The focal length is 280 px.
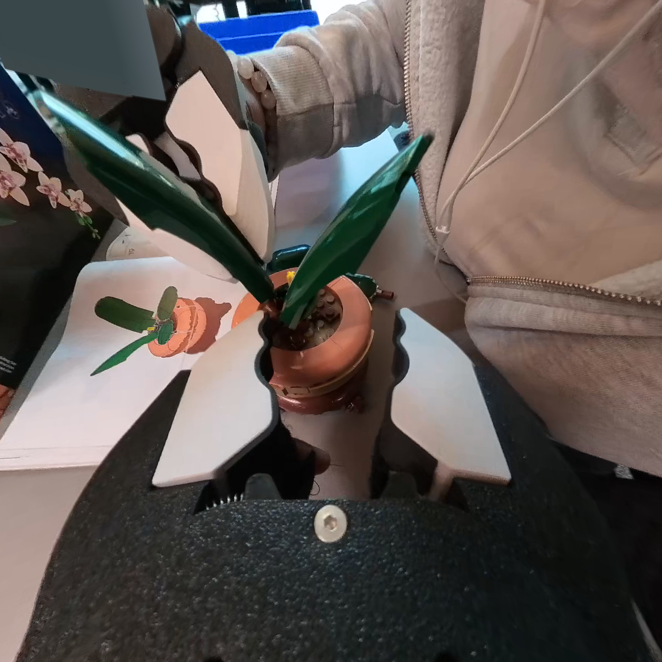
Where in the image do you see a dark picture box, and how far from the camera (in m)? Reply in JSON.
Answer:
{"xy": [32, 251], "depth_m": 0.245}

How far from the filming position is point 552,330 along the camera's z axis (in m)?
0.141

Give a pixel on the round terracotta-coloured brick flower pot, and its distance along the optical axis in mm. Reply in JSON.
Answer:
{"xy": [322, 358], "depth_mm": 133}

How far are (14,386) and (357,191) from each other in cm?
30.7

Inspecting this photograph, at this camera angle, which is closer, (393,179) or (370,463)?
(393,179)

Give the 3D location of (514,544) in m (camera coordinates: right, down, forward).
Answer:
(0.033, 0.038, 0.050)

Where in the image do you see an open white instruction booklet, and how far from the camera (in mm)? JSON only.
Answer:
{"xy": [107, 394], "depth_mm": 214}

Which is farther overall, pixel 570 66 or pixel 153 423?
pixel 570 66

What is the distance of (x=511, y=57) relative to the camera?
0.457ft

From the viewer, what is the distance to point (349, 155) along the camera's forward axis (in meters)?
0.388

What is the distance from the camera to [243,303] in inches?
6.38

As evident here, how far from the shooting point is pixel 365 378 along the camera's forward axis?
20.6 centimetres

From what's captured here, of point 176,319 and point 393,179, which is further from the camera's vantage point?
point 176,319

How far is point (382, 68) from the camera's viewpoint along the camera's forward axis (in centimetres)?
22.8

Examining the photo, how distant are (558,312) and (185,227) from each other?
0.165 meters

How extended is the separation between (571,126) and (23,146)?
1.333 feet

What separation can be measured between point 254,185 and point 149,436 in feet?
0.329

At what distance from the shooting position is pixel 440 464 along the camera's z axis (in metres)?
0.063

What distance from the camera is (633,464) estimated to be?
0.146m

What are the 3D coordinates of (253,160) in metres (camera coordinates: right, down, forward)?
(-0.033, -0.072, 0.118)
